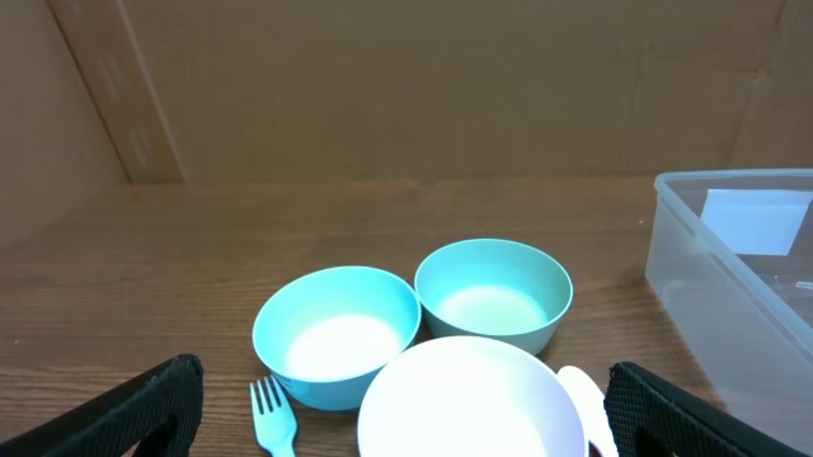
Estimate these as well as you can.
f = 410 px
The depth of the blue fork is twenty-seven centimetres.
Relative to where the gripper currently aims, the blue fork lies nine centimetres to the left and sixteen centimetres down.
Measured from the camera, the blue bowl seen at (337, 323) is thirty-five centimetres away.
